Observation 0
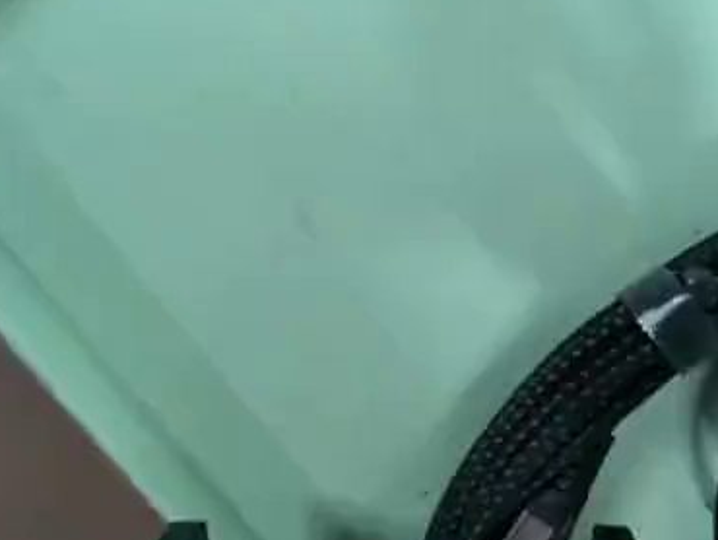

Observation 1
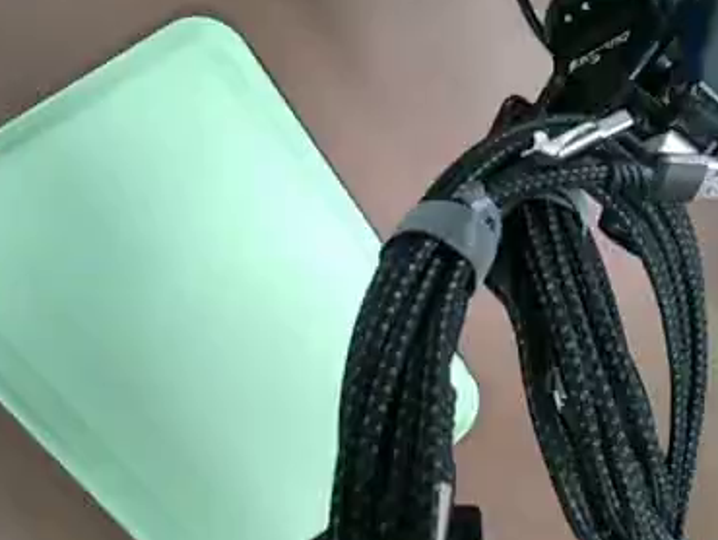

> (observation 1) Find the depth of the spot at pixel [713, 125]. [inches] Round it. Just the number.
12
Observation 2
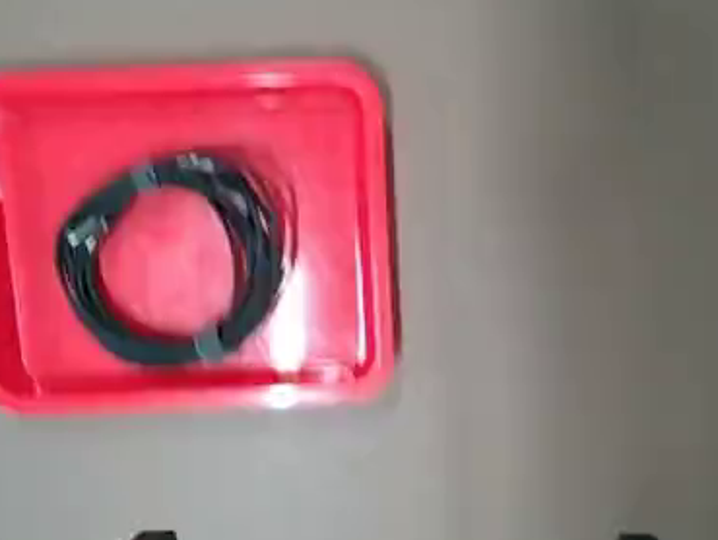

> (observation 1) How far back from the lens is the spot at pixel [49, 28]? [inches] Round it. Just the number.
20
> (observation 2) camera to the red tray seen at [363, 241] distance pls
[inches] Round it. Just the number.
25
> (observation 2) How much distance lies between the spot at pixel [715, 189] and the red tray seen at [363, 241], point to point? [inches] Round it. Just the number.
12
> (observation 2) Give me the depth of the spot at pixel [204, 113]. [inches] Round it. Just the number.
25
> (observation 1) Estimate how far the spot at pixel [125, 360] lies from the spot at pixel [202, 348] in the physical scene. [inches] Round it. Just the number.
2
